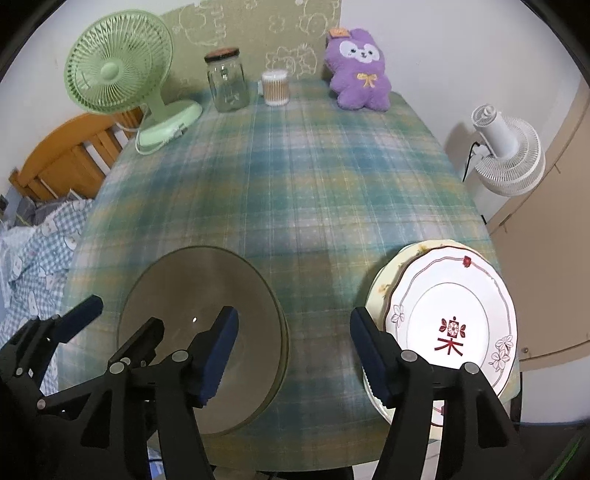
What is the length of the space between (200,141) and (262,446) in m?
0.465

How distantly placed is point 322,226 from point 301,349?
14.1 cm

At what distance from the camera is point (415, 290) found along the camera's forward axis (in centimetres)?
18.4

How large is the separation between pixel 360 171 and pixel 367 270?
0.512 feet

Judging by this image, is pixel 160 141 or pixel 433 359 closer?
pixel 433 359

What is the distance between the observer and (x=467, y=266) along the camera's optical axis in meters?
0.189

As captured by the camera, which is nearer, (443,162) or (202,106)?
(443,162)

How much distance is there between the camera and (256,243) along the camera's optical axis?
0.856 feet

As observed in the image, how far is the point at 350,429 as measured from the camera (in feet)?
0.550

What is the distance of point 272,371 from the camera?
4.45 inches

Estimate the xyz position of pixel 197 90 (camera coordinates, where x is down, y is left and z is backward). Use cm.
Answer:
(-42.9, 25.5, -44.7)

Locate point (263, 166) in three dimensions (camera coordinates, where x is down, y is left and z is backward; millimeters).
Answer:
(-128, 44, -318)

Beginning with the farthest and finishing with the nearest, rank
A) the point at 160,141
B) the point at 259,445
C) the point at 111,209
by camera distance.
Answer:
the point at 160,141
the point at 111,209
the point at 259,445

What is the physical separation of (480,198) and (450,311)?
114.5 cm

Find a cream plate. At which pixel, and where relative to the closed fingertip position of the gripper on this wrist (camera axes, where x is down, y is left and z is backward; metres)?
(384, 281), offset (-0.011, -0.081, -0.064)

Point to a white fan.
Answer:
[505, 155]

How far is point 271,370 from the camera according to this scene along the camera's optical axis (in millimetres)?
113

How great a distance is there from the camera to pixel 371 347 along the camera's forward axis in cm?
8.3

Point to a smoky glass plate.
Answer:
[199, 295]

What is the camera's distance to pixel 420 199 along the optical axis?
285 millimetres
